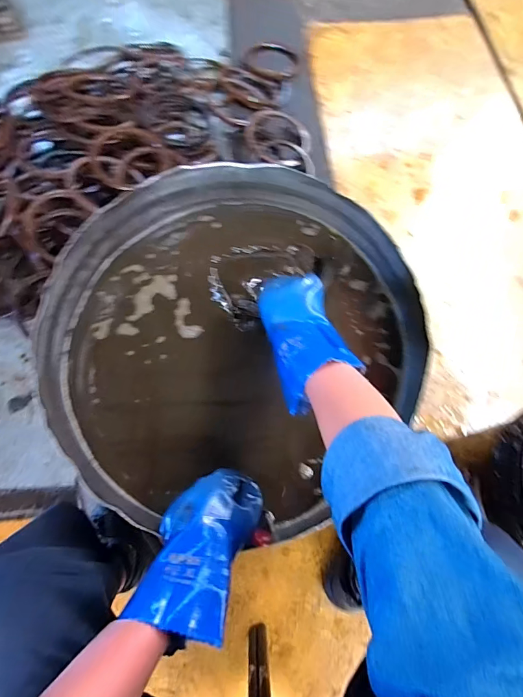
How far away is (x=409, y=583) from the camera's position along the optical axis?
0.689 feet

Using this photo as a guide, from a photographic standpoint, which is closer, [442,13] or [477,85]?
[477,85]

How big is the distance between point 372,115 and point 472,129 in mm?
291

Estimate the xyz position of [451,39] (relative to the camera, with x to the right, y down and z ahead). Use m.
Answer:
(0.631, -1.025, 1.226)

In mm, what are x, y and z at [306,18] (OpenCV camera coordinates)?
(161, -1178, 1317)

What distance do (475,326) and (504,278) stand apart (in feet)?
0.46

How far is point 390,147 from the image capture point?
1092mm

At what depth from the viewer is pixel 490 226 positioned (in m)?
0.96

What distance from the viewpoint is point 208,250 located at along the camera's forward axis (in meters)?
0.65

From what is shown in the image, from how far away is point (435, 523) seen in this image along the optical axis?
231mm

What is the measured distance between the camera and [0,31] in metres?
1.29

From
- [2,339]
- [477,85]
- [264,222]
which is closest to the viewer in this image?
[264,222]

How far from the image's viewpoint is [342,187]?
1052 millimetres

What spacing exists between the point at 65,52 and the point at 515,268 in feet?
5.13

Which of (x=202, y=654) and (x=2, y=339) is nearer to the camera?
(x=202, y=654)

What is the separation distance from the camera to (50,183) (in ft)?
2.97

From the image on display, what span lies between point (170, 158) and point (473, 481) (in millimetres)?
991

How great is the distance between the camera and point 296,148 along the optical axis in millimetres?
1062

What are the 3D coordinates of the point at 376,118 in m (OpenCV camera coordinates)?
(0.352, -0.708, 1.135)

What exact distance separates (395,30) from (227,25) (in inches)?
22.85

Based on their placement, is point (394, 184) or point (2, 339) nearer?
point (2, 339)

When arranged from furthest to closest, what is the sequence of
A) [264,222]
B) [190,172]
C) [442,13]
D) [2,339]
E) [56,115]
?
1. [442,13]
2. [56,115]
3. [2,339]
4. [264,222]
5. [190,172]

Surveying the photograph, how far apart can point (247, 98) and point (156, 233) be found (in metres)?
0.72
